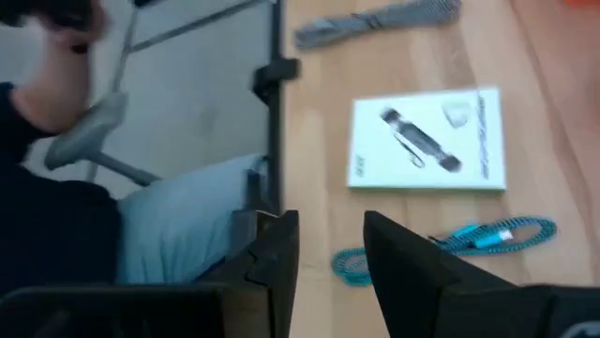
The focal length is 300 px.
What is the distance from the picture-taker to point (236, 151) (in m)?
1.416

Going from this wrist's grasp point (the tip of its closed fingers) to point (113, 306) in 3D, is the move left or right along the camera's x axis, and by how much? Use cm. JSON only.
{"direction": "left", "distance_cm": 3.3}

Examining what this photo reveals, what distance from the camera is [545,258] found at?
0.200 metres

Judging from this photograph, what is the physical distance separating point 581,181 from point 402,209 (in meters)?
0.119

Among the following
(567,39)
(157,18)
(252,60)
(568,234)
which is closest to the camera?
(568,234)

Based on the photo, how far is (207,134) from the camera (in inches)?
60.04

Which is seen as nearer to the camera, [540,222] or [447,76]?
[540,222]

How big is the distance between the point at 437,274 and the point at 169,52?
7.085 feet

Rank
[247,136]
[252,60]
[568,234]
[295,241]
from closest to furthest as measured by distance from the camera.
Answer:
[295,241], [568,234], [247,136], [252,60]

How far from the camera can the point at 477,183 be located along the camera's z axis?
217mm

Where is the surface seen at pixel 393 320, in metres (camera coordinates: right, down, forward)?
(0.024, 0.040, 0.080)

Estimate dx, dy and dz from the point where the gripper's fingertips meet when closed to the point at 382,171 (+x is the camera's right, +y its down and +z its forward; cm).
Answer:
(5.6, -1.8, 13.8)

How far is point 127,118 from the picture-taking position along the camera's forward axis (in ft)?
6.002

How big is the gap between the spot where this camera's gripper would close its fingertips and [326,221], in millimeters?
161

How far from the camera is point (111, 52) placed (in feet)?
7.149

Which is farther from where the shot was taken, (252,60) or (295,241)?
(252,60)

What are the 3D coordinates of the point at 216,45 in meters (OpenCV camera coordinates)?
(-0.487, -0.714, 1.731)

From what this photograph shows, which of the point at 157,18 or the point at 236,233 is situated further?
the point at 157,18

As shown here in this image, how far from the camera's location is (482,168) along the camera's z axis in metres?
0.219

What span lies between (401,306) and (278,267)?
33mm

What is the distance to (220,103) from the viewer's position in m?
1.559

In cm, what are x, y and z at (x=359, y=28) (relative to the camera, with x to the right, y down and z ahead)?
(6.1, -14.8, 31.5)

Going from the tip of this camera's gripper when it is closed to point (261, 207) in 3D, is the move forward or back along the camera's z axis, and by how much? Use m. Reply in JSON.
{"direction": "forward", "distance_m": 0.145}

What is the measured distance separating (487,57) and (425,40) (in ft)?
0.187

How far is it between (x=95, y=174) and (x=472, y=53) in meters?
1.996

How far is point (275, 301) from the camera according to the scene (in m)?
0.062

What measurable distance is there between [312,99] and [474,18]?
166 mm
